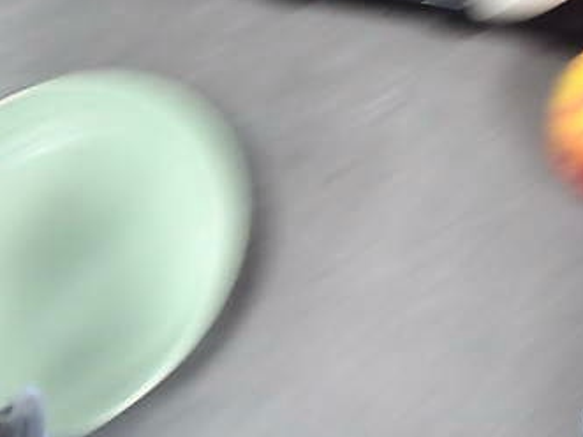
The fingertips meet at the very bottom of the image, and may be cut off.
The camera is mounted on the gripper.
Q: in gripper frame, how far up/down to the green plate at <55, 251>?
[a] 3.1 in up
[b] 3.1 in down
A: b
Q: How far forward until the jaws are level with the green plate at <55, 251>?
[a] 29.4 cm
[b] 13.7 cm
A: a
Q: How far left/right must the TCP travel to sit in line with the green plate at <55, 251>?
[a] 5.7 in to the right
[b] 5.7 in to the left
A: b
